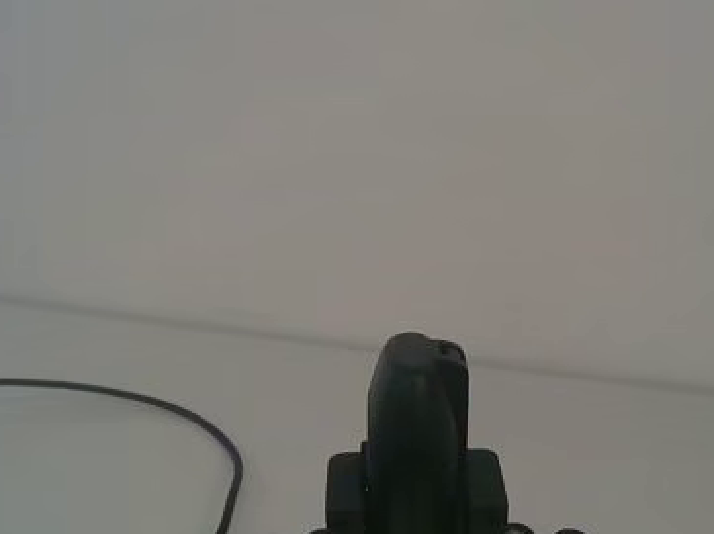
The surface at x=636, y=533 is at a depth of 35.4 cm.
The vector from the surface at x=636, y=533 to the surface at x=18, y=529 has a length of 29.4 cm.
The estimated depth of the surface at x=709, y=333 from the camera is 52.5 cm.
